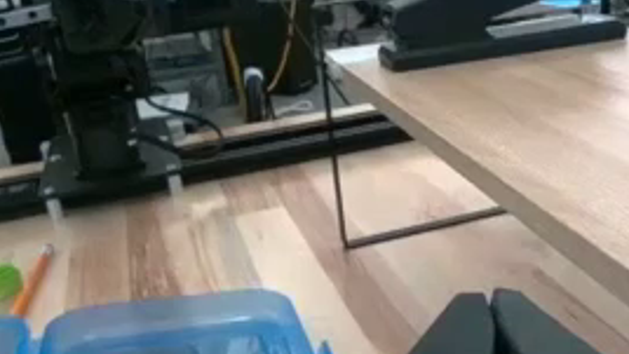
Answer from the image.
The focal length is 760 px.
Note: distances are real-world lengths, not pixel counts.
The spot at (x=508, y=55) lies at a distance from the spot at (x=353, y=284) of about 19 cm.
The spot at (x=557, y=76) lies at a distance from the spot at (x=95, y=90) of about 47 cm.
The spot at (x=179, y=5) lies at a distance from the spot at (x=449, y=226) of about 27 cm.
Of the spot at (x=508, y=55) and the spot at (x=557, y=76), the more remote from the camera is the spot at (x=508, y=55).
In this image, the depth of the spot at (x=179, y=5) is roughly 60 cm.
